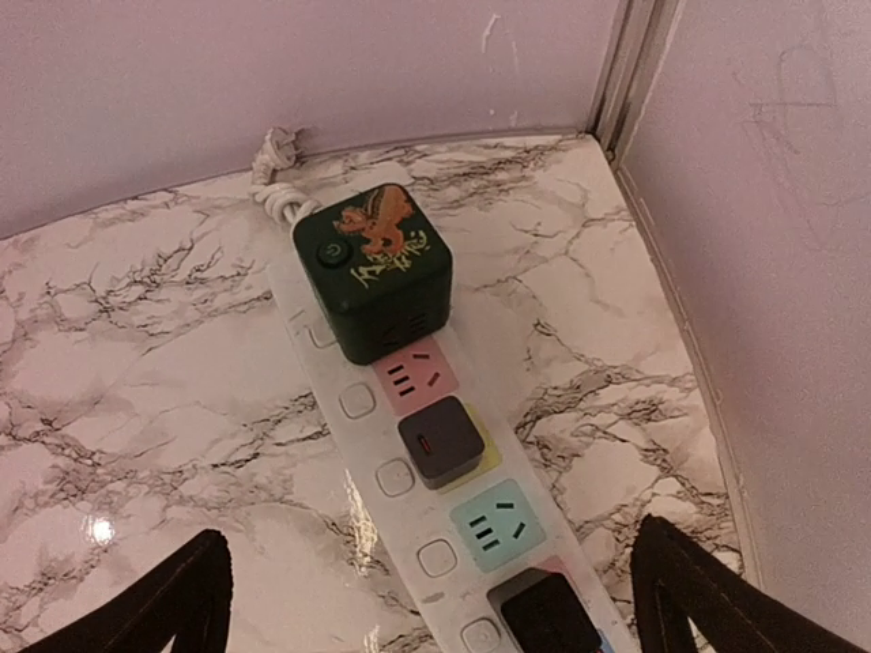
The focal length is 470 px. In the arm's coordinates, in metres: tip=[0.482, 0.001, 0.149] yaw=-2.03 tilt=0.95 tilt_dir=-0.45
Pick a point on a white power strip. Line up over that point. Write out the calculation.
White power strip: at (452, 558)
Spot straight below the gripper: (430, 558)
Error right in the picture ≈ 0.009 m
Error up in the picture ≈ 0.000 m
Picture right, in the arm's axes = (cos(yaw), sin(yaw)) = (cos(-2.03), sin(-2.03)) = (-0.443, -0.896)
Picture up, in the arm's axes = (-sin(yaw), cos(yaw)) = (0.896, -0.443)
Move = error right × picture right + error up × picture up = 0.009 × (-0.443, -0.896) + 0.000 × (0.896, -0.443) = (-0.004, -0.008) m
Goal = tip + move = (0.482, 0.001) + (-0.004, -0.008) = (0.478, -0.007) m
Length of the move = √((-0.004)² + (-0.008)²) = 0.009 m
Lined up before moving (within 0.02 m)? 0.009 < 0.02, so yes
